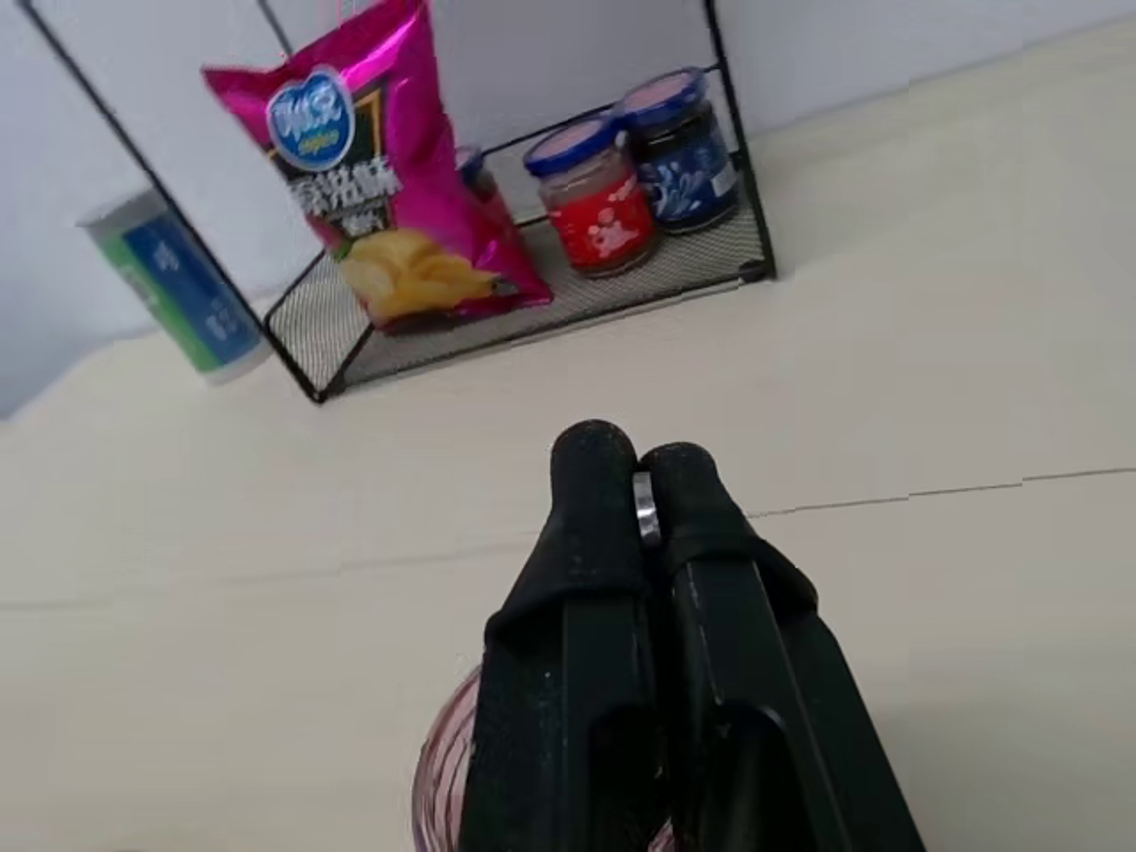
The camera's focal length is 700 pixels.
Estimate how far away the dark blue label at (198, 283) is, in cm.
53.5
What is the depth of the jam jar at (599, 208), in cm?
41.8
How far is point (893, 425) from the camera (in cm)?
26.0
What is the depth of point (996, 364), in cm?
26.6
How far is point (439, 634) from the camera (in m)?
0.265
